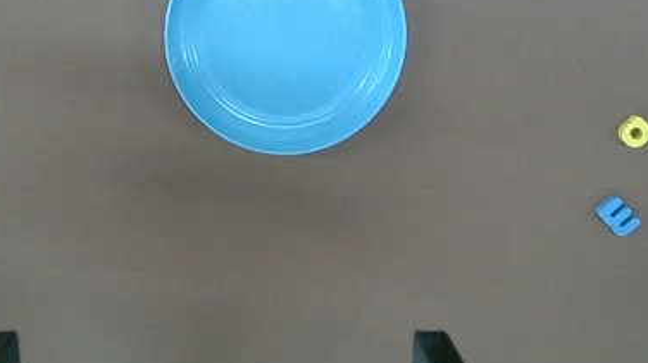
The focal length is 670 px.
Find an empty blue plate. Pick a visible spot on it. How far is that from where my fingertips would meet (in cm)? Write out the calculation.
Where the fingertips would meet: at (218, 345), depth: about 16.4 cm
Empty blue plate: at (285, 35), depth: about 56.1 cm
Ahead = object depth - fingertip depth = 56.1 - 16.4 = 39.7 cm
Right of the fingertips: about 3.1 cm
Down from the fingertips: about -11.1 cm
Distance = sqrt(ahead^2 + right^2 + down^2) = sqrt(39.7^2 + 3.1^2 + (-11.1)^2) = 41.3 cm
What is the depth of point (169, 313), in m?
0.632
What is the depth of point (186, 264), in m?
0.620
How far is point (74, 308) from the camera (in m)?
0.633
